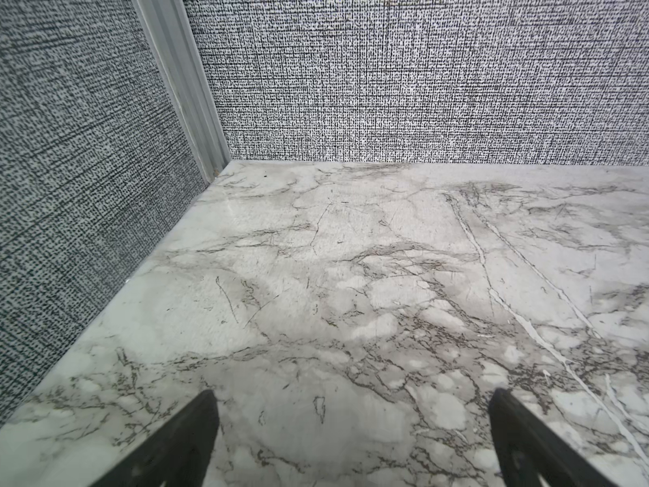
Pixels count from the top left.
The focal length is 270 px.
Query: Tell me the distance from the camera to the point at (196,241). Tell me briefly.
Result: About 0.305 metres from the camera.
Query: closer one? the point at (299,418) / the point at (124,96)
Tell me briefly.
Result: The point at (299,418) is nearer the lens.
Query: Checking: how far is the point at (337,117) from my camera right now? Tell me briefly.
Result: The point at (337,117) sits about 0.410 metres away.
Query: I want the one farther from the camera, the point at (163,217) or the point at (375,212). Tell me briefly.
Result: The point at (163,217) lies farther out.
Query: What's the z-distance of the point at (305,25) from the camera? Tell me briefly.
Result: I'd say 0.356 metres.
